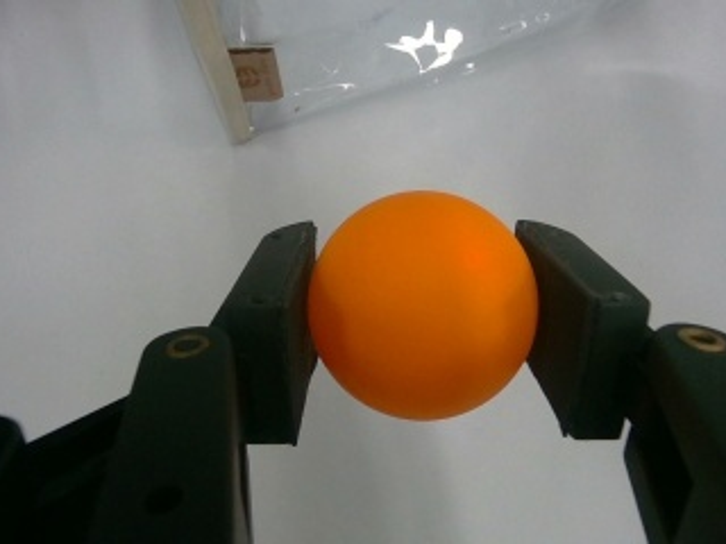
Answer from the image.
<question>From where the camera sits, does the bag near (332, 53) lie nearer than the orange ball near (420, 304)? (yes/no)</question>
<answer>No.</answer>
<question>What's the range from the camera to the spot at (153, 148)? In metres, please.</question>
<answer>0.250 m.</answer>
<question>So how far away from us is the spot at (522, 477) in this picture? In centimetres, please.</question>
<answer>21.5 cm.</answer>
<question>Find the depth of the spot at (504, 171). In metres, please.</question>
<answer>0.232 m.</answer>
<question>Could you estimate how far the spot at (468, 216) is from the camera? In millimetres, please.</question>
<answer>91 mm.</answer>
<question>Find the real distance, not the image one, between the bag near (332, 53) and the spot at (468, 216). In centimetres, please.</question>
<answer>18.9 cm.</answer>
